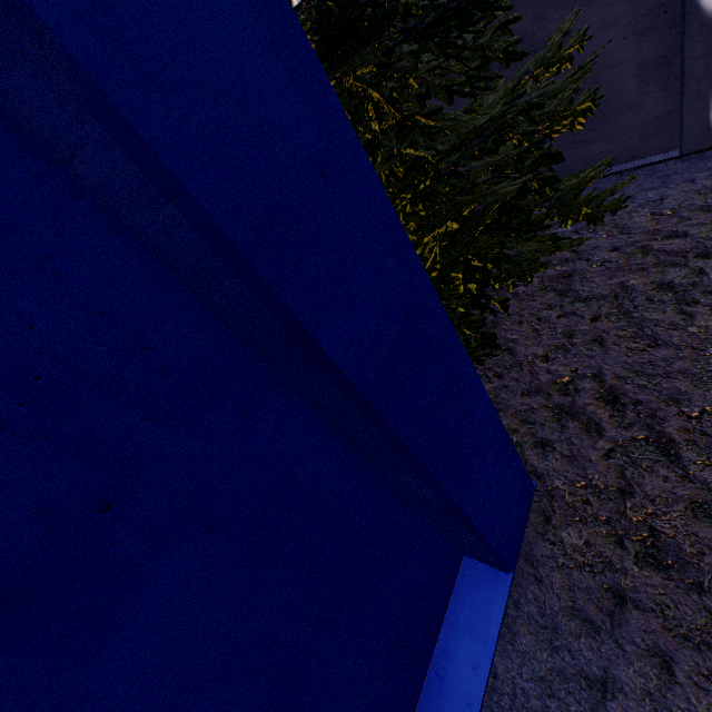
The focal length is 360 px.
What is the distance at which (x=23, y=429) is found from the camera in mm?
1243

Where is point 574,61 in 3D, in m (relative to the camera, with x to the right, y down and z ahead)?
(3.70, -4.98, 6.03)

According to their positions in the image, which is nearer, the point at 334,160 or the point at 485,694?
the point at 334,160

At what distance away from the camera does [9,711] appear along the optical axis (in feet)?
4.07

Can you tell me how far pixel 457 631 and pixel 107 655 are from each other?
10.4 ft

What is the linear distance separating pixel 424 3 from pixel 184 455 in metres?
4.70

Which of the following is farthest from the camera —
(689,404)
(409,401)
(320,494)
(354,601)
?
(689,404)

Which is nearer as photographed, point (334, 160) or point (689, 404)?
point (334, 160)

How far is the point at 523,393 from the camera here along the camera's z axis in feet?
15.7

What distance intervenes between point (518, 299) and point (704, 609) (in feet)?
14.2

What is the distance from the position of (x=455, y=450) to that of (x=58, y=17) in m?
2.67

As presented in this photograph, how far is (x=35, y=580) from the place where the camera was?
128 centimetres

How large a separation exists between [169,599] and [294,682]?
3.75ft

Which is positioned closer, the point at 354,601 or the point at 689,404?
the point at 354,601

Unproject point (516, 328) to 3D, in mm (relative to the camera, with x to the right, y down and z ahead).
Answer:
(2524, -428, 5590)

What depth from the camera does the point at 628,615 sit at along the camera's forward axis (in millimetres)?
2955

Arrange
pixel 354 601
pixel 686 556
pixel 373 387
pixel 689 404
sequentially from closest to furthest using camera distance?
pixel 373 387
pixel 354 601
pixel 686 556
pixel 689 404

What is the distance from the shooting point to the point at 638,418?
388cm

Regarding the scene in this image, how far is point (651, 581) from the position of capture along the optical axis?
3016 mm

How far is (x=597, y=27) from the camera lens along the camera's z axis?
5598 mm

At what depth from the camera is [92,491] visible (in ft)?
4.58

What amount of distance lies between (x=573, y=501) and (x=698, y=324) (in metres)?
2.64

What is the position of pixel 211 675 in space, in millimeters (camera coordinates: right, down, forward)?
(-720, 1599, 1780)
